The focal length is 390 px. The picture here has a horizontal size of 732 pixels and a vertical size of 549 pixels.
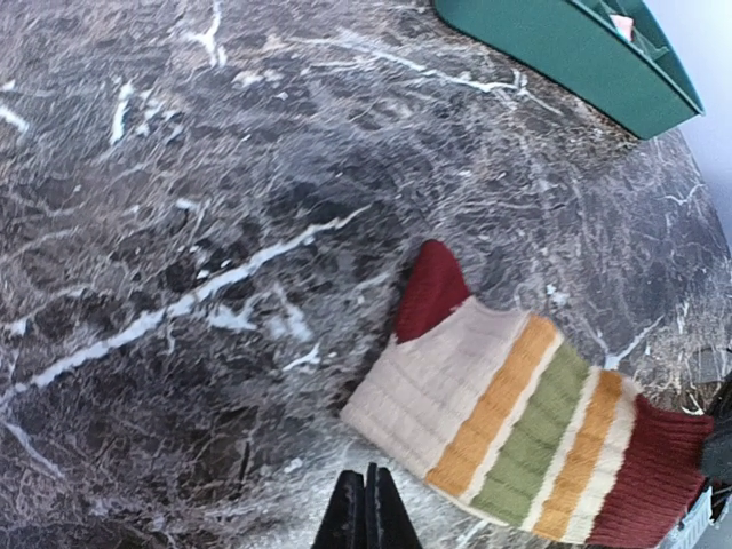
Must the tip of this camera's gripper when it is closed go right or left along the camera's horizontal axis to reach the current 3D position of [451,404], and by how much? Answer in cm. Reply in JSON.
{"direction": "right", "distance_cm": 3.5}

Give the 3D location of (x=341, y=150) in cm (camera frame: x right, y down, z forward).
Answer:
(-0.8, -6.5, 19.8)

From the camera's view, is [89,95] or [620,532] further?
[89,95]

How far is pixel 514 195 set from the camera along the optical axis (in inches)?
9.17

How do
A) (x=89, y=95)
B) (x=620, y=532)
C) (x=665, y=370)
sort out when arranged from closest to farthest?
(x=620, y=532) → (x=89, y=95) → (x=665, y=370)

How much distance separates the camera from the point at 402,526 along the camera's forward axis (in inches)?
2.42

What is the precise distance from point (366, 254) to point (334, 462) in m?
0.096

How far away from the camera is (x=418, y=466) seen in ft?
0.451

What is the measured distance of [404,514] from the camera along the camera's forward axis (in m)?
0.065

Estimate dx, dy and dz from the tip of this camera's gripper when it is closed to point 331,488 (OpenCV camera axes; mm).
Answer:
(-13, 39, 60)

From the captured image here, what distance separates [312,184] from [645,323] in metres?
0.274

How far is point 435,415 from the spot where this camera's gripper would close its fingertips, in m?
0.061

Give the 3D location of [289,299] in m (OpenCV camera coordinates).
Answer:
(-0.029, 0.010, 0.168)

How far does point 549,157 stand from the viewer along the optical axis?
10.24 inches

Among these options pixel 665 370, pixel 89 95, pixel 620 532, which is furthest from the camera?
pixel 665 370

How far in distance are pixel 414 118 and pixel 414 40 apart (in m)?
0.079

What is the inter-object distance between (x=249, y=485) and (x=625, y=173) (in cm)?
38.3

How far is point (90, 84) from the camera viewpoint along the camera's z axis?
0.523ft

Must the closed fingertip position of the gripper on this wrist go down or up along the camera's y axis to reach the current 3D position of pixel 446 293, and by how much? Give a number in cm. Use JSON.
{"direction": "up", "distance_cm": 4.4}

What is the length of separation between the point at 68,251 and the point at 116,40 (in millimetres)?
131

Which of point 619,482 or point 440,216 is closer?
point 619,482

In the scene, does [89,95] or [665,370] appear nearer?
[89,95]

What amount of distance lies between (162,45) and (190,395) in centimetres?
18.9

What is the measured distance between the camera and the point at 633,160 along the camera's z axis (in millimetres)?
317

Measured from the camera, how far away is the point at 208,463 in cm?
13.8

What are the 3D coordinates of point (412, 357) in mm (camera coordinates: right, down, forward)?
(23, 34, 160)

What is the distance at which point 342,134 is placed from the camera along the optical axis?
201mm
